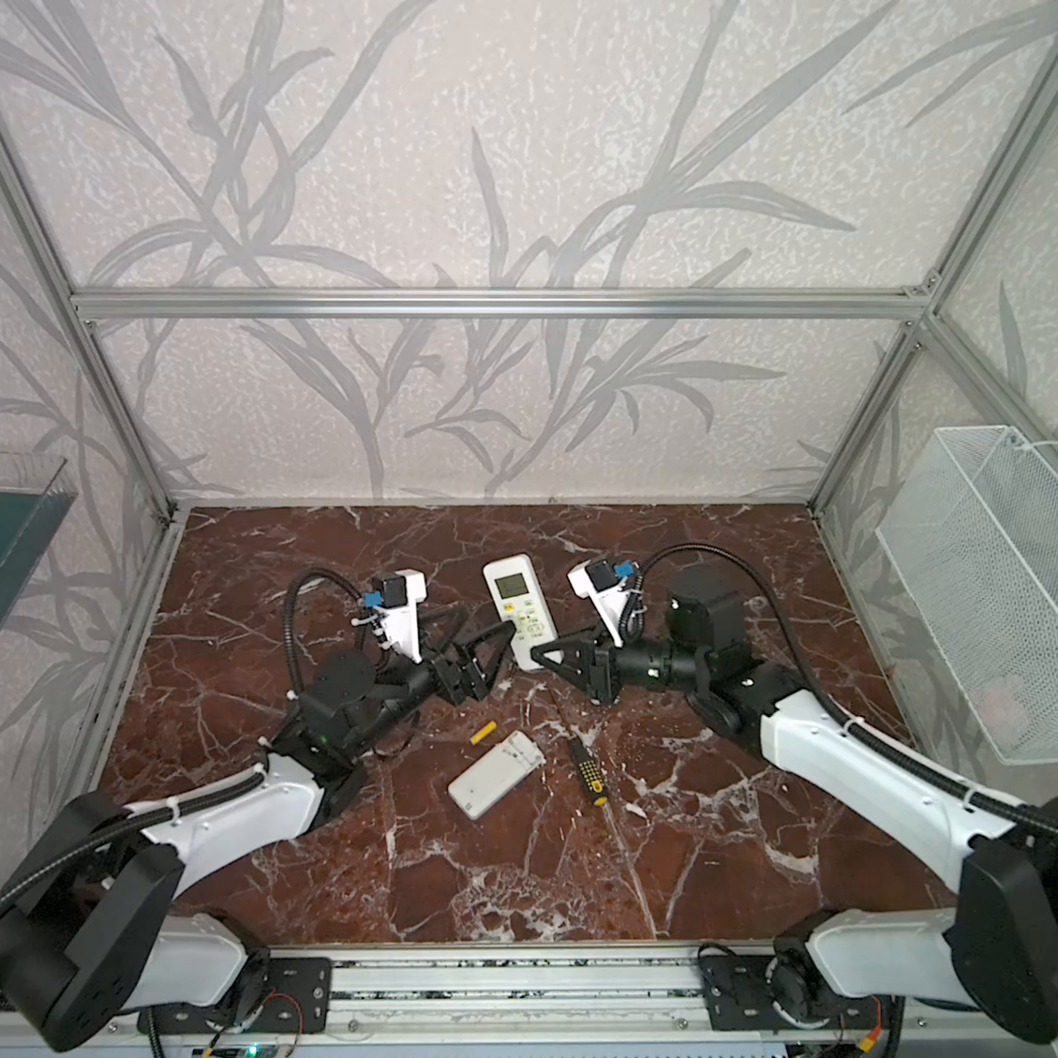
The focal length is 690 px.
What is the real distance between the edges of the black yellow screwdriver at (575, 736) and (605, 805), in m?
0.099
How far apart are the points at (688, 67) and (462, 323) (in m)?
0.411
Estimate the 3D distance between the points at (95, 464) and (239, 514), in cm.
25.6
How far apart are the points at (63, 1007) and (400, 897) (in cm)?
46.9
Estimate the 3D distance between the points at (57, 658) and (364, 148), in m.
0.799
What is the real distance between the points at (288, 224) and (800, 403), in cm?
84.1
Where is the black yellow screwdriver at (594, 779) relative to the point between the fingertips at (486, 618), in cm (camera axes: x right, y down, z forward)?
14.4, 21.9, 12.0
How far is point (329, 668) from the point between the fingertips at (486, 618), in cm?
21.0
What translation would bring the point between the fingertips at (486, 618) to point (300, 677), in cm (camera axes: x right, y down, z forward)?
-17.3, 4.1, -15.8
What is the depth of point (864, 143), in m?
0.842
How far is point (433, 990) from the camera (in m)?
0.772
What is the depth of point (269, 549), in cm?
118.8
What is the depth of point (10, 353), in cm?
88.1
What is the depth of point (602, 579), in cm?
71.5
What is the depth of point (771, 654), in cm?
105.1
